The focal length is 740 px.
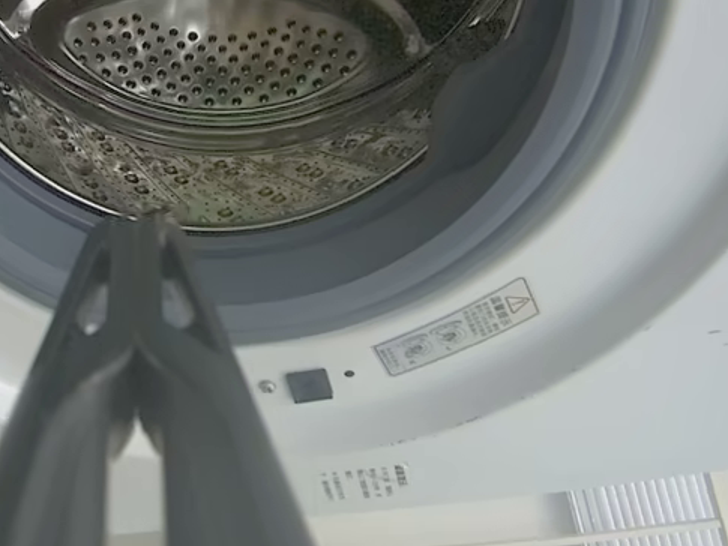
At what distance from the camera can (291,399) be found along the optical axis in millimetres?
432

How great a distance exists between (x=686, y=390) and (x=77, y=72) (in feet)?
1.864

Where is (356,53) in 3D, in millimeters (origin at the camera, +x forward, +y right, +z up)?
(731, -6, 214)

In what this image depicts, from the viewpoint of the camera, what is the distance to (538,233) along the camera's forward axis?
1.233ft

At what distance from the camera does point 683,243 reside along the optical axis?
0.377 metres

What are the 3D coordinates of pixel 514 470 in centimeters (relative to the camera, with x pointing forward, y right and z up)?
(45.4, 7.7, -10.7)

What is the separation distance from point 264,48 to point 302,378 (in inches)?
15.85

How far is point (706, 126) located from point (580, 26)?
0.075 m

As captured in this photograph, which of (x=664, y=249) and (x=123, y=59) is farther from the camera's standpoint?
(x=123, y=59)

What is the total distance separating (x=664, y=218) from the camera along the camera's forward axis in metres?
0.374

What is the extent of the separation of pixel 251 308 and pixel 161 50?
410 mm

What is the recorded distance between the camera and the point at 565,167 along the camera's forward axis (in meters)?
0.354

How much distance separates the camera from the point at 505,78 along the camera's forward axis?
36.3cm

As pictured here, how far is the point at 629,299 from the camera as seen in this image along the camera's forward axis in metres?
0.394

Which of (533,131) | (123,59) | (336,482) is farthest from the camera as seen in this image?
(123,59)

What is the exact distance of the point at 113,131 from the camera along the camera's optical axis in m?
0.695

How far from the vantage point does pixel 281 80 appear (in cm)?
73.5

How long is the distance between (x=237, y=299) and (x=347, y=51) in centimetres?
41.3

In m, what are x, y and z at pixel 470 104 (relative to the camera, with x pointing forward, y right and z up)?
(0.386, 0.051, 0.083)

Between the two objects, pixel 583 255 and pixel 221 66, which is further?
pixel 221 66

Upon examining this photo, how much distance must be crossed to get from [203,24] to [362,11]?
5.93 inches

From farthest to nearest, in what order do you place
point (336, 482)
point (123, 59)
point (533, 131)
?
point (123, 59) → point (336, 482) → point (533, 131)
